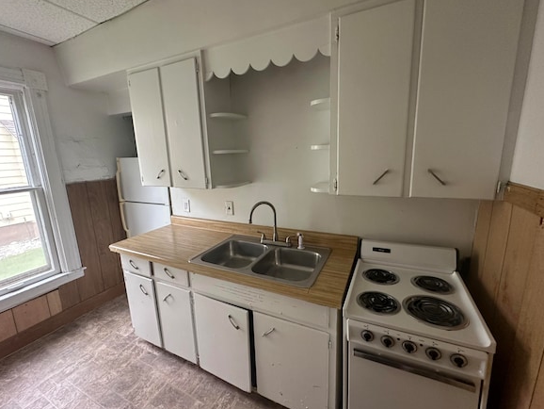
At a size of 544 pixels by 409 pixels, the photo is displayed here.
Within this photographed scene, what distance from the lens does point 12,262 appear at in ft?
6.67

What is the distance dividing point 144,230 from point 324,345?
7.11ft

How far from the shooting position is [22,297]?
200 centimetres

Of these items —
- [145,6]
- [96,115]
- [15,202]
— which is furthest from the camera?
[96,115]

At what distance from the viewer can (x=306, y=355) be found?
4.16 feet

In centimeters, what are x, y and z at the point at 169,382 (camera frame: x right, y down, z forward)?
(-71, 123, 168)

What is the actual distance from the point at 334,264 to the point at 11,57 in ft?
9.56

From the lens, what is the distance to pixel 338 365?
4.08 feet

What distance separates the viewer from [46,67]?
208cm

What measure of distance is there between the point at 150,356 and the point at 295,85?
7.58 ft

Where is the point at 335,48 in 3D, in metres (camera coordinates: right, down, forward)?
(0.31, -0.76, 1.18)

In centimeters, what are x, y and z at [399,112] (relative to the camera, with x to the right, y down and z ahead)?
(59, -42, 112)

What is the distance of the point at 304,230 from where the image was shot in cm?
178

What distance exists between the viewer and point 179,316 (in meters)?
1.67

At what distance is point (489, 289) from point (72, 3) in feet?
9.46

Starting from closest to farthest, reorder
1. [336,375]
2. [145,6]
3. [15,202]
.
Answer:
[336,375]
[145,6]
[15,202]

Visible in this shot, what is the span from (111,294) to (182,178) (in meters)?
1.92

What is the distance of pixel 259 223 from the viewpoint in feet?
6.37

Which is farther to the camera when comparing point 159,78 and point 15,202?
point 15,202

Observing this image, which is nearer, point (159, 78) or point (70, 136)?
point (159, 78)

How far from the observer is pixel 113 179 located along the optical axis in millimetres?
2619

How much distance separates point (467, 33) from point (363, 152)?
580 millimetres
